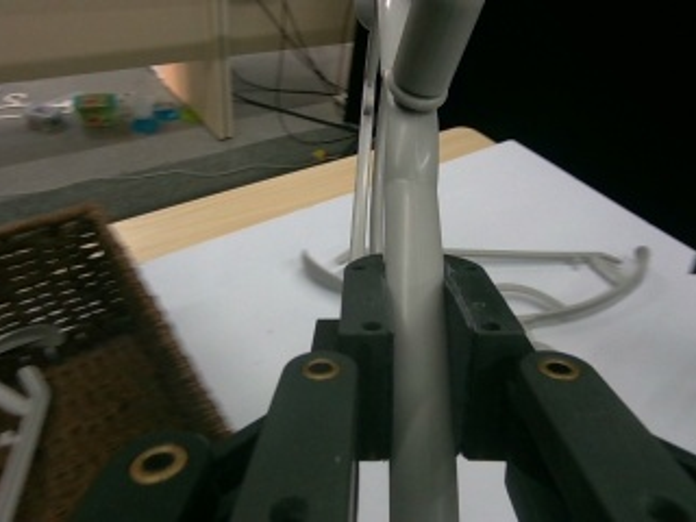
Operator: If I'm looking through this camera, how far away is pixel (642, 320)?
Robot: approx. 489 millimetres
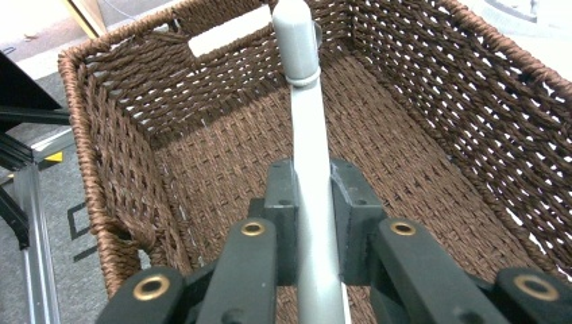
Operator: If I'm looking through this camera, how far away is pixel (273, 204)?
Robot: approx. 78 millimetres
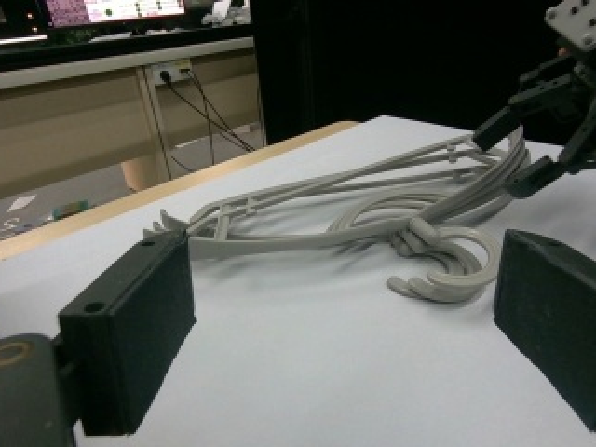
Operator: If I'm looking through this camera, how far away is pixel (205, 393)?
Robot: approx. 242 millimetres
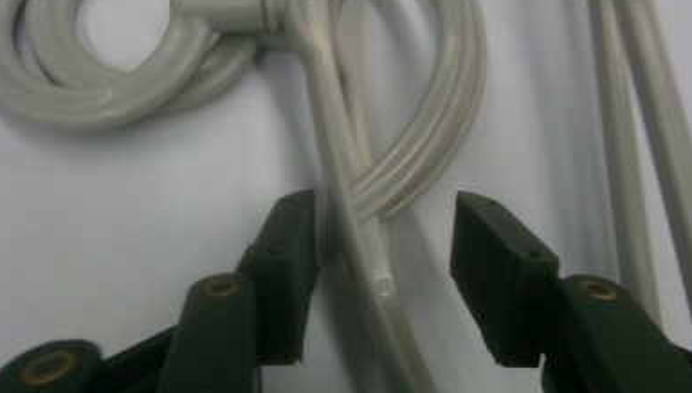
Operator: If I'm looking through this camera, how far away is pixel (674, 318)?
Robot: approx. 120 millimetres
